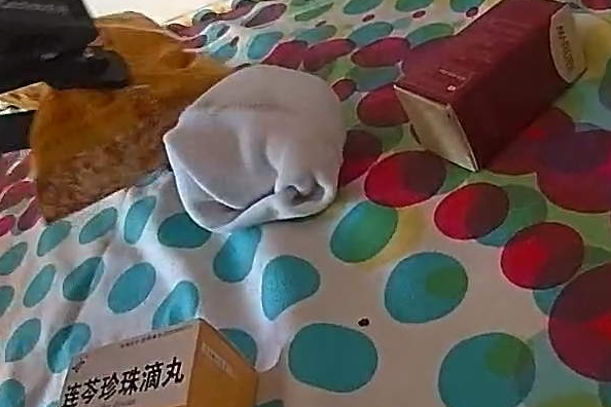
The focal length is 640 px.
[request] If the yellow medicine box located at (167, 400) is the target, which direction of camera turn would correct the aim, right or left?
[reply] Left.
[request] Where should a robot be, left or right of the yellow medicine box located at (167, 400), to push it away from the side edge of the picture it's nearest?
[reply] Left.
